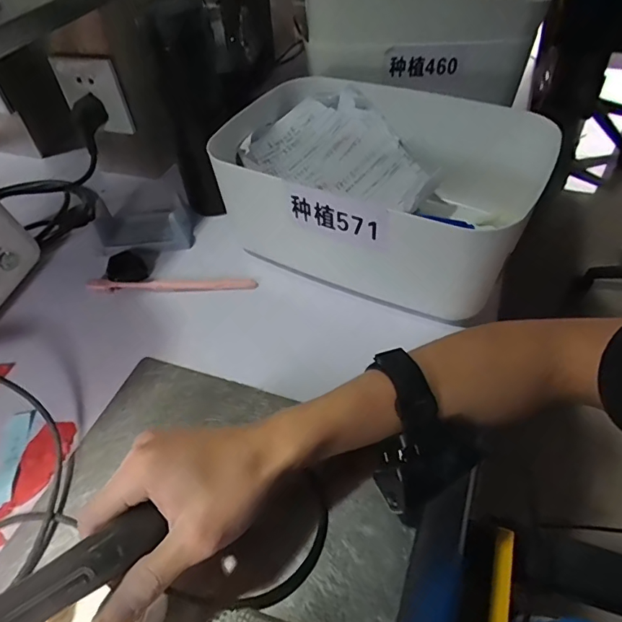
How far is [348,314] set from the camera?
1.527 ft

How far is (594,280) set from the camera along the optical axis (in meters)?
1.753

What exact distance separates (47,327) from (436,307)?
37.1cm

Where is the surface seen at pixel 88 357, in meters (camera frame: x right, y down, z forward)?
(-0.207, 0.043, 0.448)

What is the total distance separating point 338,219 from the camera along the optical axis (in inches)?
15.79

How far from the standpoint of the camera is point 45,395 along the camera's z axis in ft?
1.378

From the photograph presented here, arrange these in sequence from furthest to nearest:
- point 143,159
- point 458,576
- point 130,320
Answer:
point 143,159 > point 130,320 > point 458,576

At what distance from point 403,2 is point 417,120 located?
180mm

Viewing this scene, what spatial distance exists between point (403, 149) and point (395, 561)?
1.329ft

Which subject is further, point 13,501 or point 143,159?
point 143,159

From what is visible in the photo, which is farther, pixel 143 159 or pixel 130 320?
pixel 143 159

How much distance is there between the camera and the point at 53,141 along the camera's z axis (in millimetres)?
683

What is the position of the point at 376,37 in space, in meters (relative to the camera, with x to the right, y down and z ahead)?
(0.077, -0.320, 0.564)

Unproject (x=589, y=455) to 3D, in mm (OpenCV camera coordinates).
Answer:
(332, 172, 573)

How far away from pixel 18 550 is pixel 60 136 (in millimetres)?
566

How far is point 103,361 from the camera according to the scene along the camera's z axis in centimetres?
44.6

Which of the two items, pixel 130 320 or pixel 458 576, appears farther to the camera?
pixel 130 320

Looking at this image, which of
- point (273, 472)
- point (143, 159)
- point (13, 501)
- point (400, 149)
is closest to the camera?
point (273, 472)

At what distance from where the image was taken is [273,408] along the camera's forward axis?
15.50 inches

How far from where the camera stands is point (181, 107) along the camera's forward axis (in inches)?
19.30

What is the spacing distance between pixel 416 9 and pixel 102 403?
55.9cm

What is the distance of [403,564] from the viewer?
311 mm

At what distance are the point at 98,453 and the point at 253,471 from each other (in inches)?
6.57
